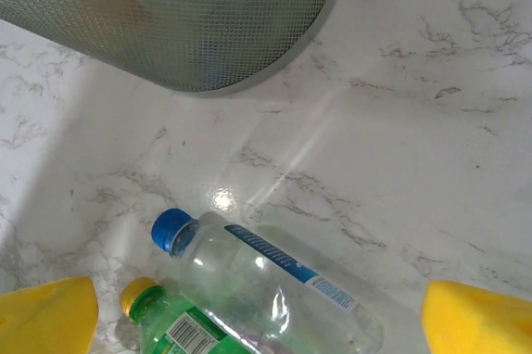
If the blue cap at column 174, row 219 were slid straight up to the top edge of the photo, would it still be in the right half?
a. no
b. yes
a.
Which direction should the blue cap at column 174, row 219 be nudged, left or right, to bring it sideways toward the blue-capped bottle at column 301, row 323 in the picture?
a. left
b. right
b.
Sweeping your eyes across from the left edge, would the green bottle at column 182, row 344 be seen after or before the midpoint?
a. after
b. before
b.
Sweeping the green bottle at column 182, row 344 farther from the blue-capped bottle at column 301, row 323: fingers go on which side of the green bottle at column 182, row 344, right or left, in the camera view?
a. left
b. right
b.
